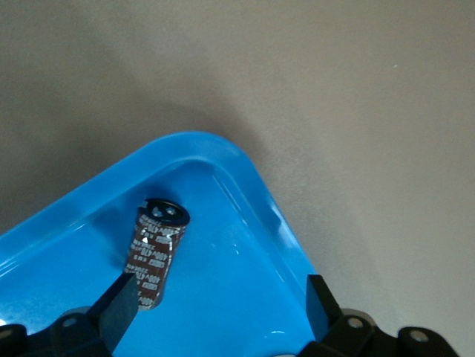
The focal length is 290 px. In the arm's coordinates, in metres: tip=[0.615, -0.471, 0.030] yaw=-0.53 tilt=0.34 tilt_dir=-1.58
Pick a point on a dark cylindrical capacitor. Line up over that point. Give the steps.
Dark cylindrical capacitor: pixel (162, 221)
Going straight down, the gripper lands at: (215, 253)
Gap right in the image ≈ -0.029 m
Gap up in the image ≈ 0.042 m
Image right, in the arm's axes = (cos(yaw), sin(yaw)) = (cos(-0.53), sin(-0.53)) = (0.863, -0.506)
Image up, in the arm's axes = (-sin(yaw), cos(yaw)) = (0.506, 0.863)
Move = gap right × image right + gap up × image up = -0.029 × (0.863, -0.506) + 0.042 × (0.506, 0.863) = (-0.004, 0.051) m
Target = tip + move = (0.615, -0.471) + (-0.004, 0.051) = (0.611, -0.420) m
Length of the move = √((-0.004)² + 0.051²) = 0.051 m
Lined up already (within 0.02 m)? 0.051 ≥ 0.02, so no
